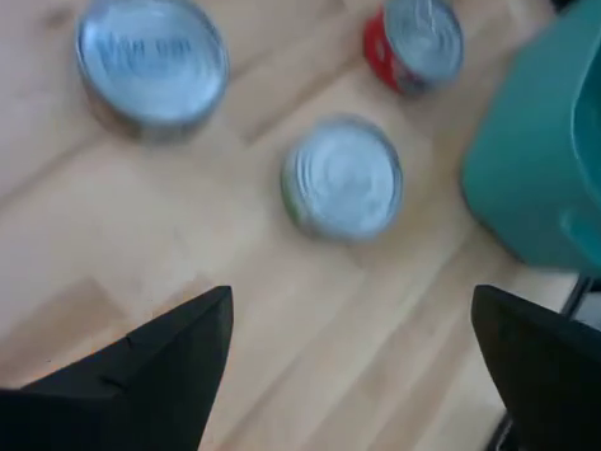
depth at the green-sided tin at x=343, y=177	0.281 m
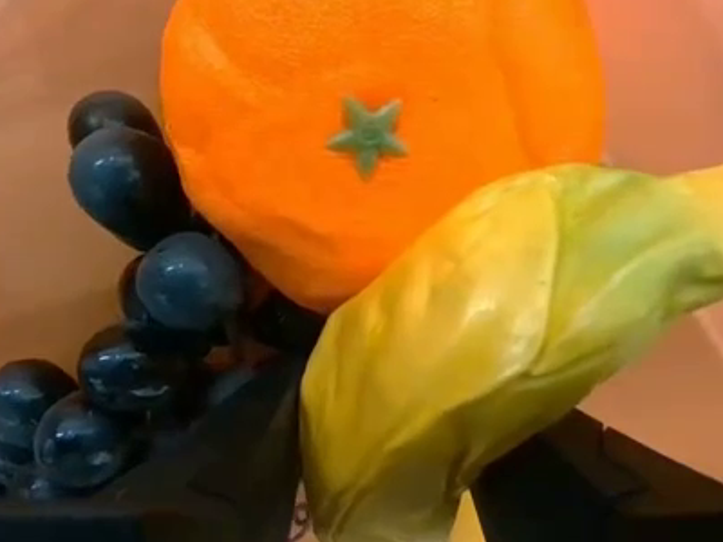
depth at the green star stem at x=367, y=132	0.080 m
